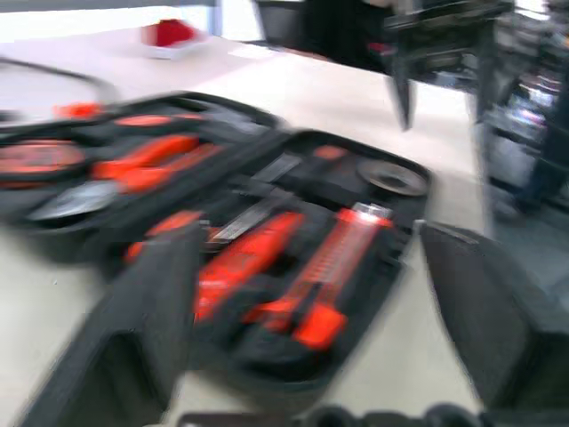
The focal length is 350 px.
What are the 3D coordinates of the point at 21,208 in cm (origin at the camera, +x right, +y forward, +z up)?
(-15.1, 20.1, 0.5)

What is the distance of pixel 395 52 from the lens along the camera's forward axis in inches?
10.93

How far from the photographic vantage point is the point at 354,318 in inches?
6.51

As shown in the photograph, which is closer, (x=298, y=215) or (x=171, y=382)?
(x=171, y=382)

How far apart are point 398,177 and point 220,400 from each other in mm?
223

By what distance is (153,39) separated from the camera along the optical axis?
611 mm

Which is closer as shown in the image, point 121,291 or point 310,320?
point 121,291

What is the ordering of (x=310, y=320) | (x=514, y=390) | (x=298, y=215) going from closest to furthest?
1. (x=514, y=390)
2. (x=310, y=320)
3. (x=298, y=215)

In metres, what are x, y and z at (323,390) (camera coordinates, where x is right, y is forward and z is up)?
(0.016, 0.140, -0.070)

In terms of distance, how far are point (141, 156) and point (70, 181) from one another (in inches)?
2.04

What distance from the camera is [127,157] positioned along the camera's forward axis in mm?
262

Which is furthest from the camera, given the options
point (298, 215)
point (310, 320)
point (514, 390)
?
point (298, 215)

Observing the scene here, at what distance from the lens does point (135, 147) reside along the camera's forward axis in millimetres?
277

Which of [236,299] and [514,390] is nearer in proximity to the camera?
[514,390]

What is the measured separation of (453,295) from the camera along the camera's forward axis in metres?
0.083

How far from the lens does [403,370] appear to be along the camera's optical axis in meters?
0.174

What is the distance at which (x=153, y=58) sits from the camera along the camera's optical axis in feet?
2.023

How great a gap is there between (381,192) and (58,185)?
9.07 inches

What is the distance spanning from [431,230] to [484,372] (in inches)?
1.60

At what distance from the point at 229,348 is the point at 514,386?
0.362 feet

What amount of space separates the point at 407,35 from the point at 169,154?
20.9 cm

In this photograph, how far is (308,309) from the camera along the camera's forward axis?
169 millimetres

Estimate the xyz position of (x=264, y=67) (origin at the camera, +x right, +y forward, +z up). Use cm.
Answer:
(-3.6, 65.1, 27.8)
